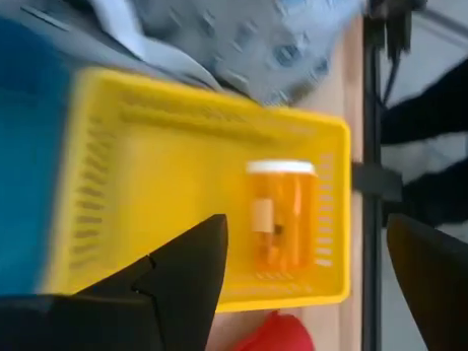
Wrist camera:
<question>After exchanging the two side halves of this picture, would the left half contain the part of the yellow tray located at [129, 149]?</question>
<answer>No</answer>
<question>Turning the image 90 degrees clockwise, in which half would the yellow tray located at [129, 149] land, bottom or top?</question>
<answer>Top</answer>
